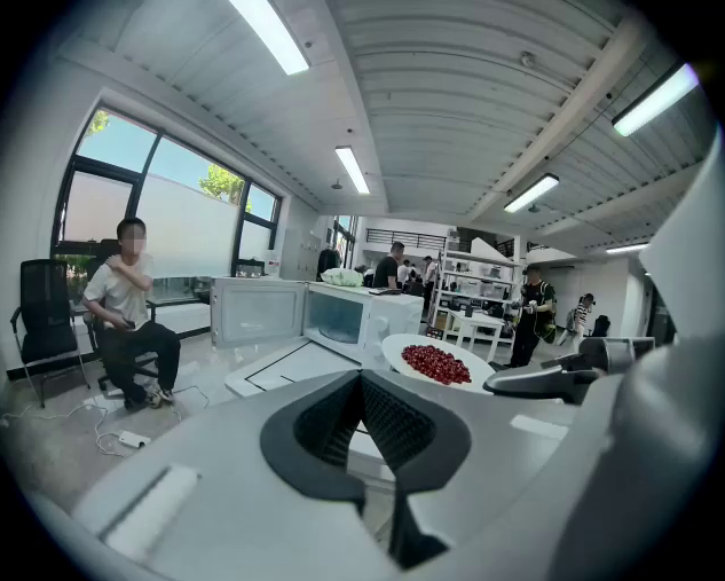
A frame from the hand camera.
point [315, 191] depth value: 3.561 meters
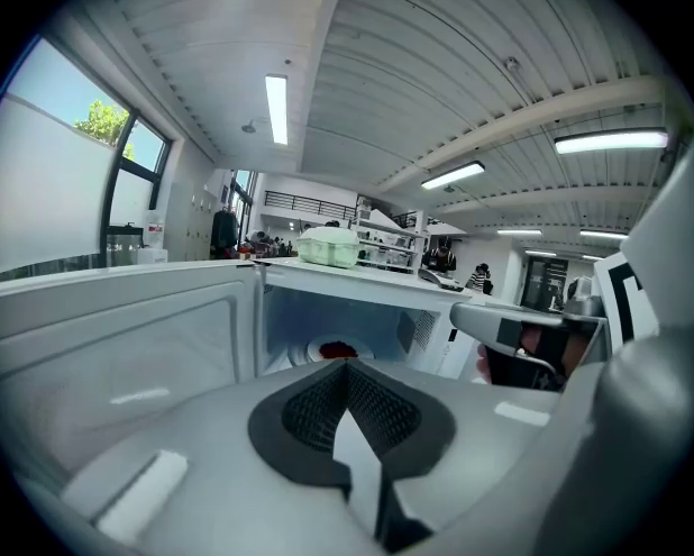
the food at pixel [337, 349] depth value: 0.384 meters
